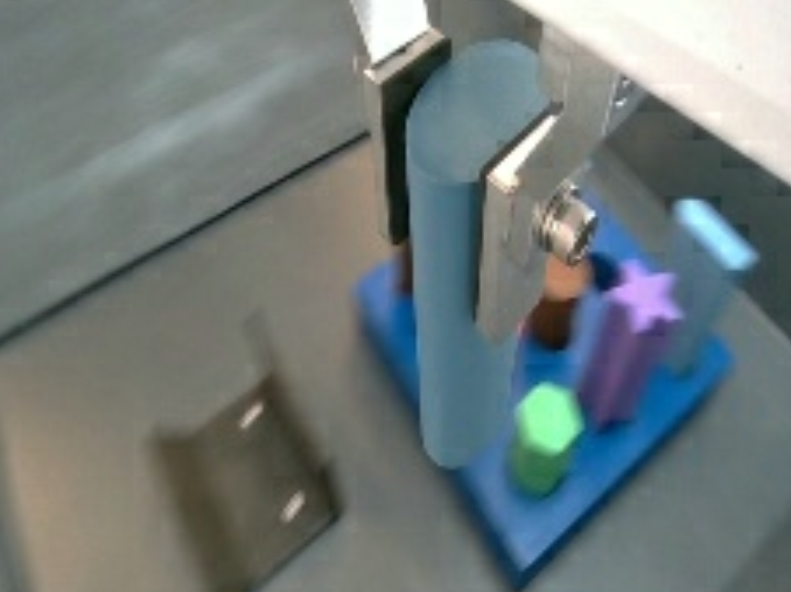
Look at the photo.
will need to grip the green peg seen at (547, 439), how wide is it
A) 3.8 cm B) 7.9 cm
A
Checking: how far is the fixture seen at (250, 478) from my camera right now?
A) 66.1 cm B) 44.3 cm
B
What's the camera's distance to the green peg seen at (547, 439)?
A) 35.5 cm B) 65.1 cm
A
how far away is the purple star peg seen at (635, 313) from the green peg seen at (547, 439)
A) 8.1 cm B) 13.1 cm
A
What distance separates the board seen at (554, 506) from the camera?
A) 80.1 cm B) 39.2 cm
B
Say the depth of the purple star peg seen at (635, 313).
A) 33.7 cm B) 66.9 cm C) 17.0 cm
A
